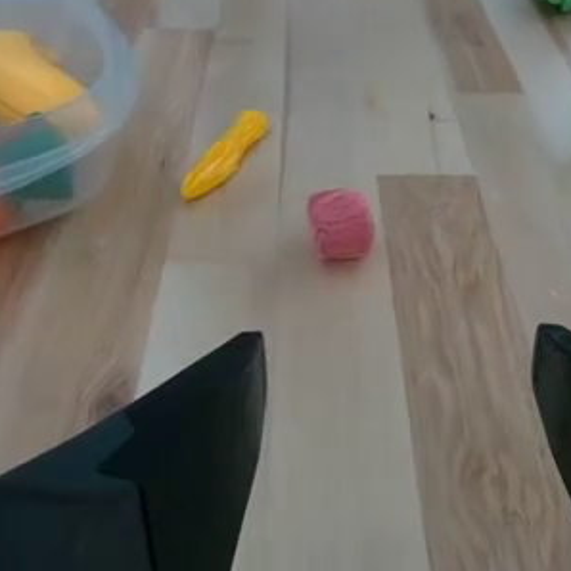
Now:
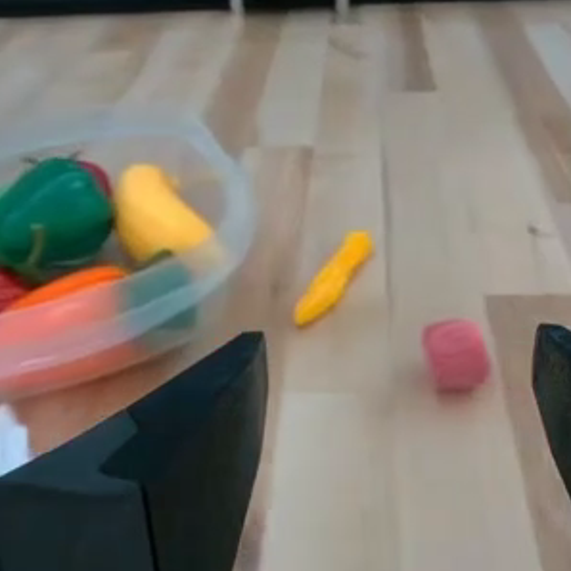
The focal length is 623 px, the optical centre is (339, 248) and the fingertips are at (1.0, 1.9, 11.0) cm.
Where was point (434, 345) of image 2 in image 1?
[318, 213]
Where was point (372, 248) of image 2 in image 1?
[268, 127]
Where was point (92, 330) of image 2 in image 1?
out of view
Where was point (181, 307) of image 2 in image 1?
[51, 168]
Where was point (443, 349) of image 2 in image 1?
[326, 217]
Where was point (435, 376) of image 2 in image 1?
[319, 245]
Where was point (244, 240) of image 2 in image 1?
[123, 104]
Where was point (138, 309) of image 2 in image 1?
[3, 169]
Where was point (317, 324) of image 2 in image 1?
[205, 198]
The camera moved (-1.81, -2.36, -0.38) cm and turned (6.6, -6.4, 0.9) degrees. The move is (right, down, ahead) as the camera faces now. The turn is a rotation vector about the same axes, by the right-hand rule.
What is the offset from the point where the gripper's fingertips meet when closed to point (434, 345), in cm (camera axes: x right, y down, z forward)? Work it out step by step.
Same point in image 1: (318, 213)
Lens distortion: small
With the camera's turn undone = (318, 213) rotated by (-6.6, 6.4, -0.9) degrees = (388, 285)
Parallax in y = 285 - 345 = -60 px
Pixels from centre = 285 - 248 = 37 px
Depth = (focal length * move down - pixels from centre * move ahead) / parallax = (623 * (-2.36) - 37 * (-0.38)) / (-60) = (-1470.28 - (-14.06)) / (-60) = -1456.22 / (-60) = 24.3 cm
Right of the camera = (x - centre x) * depth / focal length = (434 - 339) * 24.3 / 623 = 3.7 cm
Down from the camera = (y - centre y) * depth / focal length = (345 - 248) * 24.3 / 623 = 3.8 cm
Offset = (right, down, depth) - fingertips = (3.7, 3.8, 24.3) - (1.0, 1.9, 11.0) = (2.7, 1.9, 13.3) cm
If I closed now, would that point be between the fingertips? no
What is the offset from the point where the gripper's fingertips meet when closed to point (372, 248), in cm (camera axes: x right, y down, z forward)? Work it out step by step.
Same point in image 1: (268, 127)
Lens distortion: small
With the camera's turn undone = (268, 127) rotated by (-6.6, 6.4, -0.9) degrees = (337, 201)
Parallax in y = 201 - 248 = -47 px
Pixels from centre = 201 - 248 = -47 px
Depth = (focal length * move down - pixels from centre * move ahead) / parallax = (623 * (-2.36) - (-47) * (-0.38)) / (-47) = (-1470.28 - 17.86) / (-47) = -1488.14 / (-47) = 31.7 cm
Right of the camera = (x - centre x) * depth / focal length = (372 - 339) * 31.7 / 623 = 1.7 cm
Down from the camera = (y - centre y) * depth / focal length = (248 - 248) * 31.7 / 623 = 0.0 cm
Offset = (right, down, depth) - fingertips = (1.7, 0.0, 31.7) - (1.0, 1.9, 11.0) = (0.7, -1.9, 20.7) cm
If I closed now, would that point be between the fingertips? no
